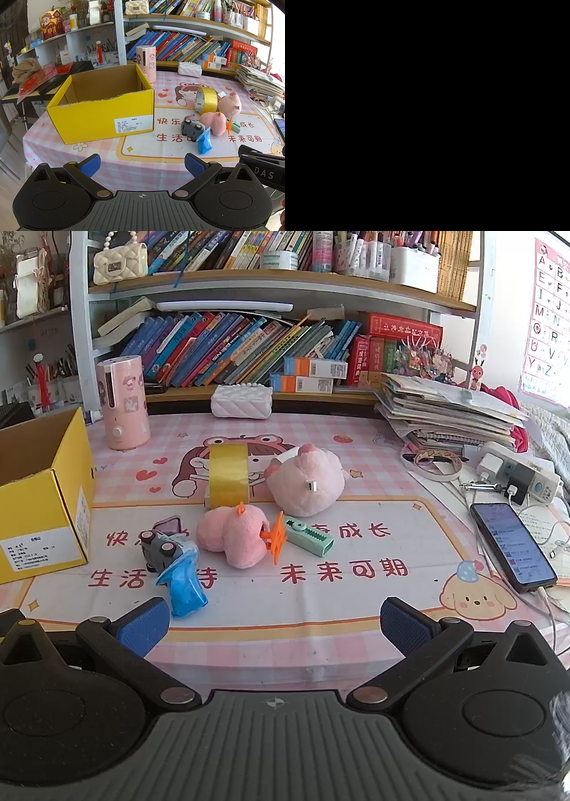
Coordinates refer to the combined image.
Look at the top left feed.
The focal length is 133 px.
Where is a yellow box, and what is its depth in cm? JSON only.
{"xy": [99, 117], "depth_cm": 27.5}
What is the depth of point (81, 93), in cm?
43.6
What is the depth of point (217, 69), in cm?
65.0
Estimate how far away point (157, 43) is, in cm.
67.2
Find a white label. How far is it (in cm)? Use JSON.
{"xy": [133, 123], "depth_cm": 30.8}
